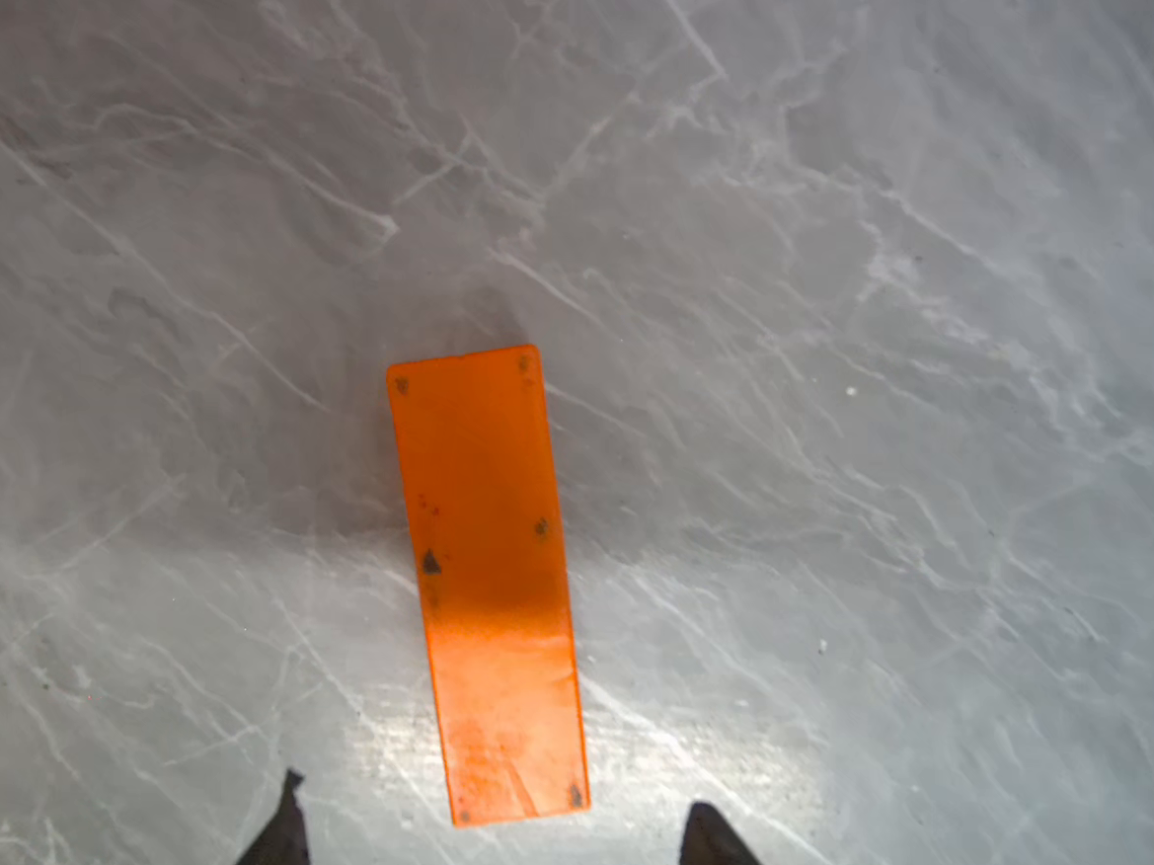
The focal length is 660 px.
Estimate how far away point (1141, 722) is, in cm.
15.3
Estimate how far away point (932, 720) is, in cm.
15.1
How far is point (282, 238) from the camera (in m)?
0.131
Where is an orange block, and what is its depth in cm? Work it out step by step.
Pixel: (471, 405)
Endpoints: (461, 357), (530, 817)
Size in the image = √((530 − 461)² + (817 − 357)²) = 465 px
Real size ≈ 8.8 cm
Depth = focal length × real size ÷ size in the image = 660 × 8.8 ÷ 465 = 12.5 cm
